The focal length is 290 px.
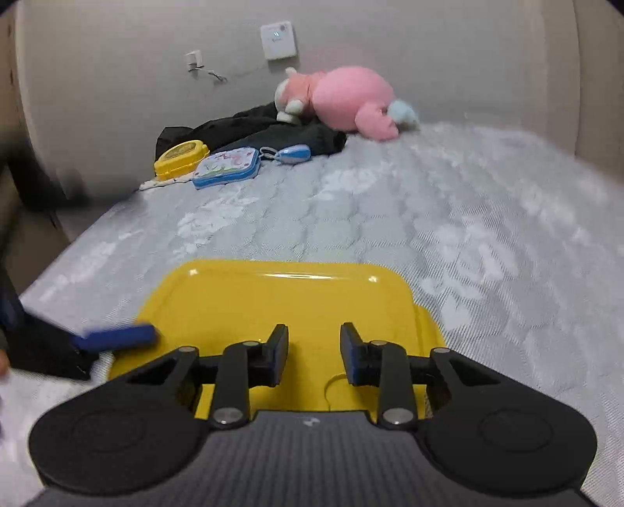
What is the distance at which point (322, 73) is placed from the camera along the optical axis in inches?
33.20

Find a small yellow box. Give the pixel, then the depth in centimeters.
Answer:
[179,158], 68.9 centimeters

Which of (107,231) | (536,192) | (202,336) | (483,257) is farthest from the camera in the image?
(107,231)

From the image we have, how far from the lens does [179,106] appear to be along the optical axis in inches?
44.68

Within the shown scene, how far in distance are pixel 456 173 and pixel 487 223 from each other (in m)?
0.206

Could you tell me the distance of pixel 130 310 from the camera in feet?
0.997

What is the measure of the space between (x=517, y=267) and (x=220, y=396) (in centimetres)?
34.2

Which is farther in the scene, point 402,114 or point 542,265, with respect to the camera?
point 402,114

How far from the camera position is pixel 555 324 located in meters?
0.206

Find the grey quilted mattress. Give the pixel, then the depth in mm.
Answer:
[468, 218], 375 mm

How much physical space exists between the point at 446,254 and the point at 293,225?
213mm

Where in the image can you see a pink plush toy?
[351,101]

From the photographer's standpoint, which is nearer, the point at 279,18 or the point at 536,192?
the point at 536,192

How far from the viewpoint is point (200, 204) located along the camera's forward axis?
0.533m

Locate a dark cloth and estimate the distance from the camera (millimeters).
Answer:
(265,133), 719 millimeters

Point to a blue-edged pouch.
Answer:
(228,167)

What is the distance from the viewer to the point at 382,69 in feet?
3.079

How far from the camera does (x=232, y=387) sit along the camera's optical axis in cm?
6.8

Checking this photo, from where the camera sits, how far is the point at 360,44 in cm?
88.9

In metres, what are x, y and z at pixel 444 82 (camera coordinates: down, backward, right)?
(-0.724, -0.912, 0.534)

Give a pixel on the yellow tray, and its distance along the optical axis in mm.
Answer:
[281, 300], 186 mm

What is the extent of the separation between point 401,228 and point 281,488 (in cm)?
36.9

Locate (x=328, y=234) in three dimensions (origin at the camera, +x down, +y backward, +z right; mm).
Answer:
(-38, -385, 23)
